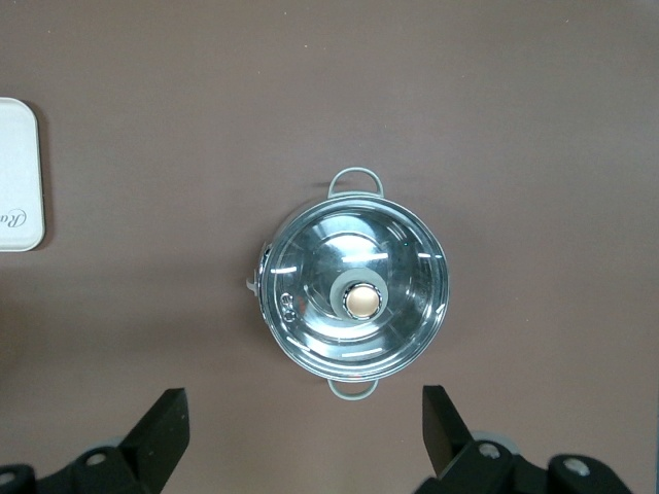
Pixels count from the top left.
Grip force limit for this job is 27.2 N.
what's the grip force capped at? Grip force is capped at 27.2 N.
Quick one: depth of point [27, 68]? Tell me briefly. Its depth is about 56.5cm.
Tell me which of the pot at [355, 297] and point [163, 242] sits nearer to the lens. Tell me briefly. Should be the pot at [355, 297].
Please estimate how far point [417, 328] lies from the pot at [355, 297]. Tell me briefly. Just about 13.1cm.
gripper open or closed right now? Open, fingers spread apart
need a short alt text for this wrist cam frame A lidded pot with two loop handles sits on a plain brown surface, seen from above between two black gripper fingers.
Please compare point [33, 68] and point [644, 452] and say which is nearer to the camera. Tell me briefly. Going with point [33, 68].
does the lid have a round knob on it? Yes, it does
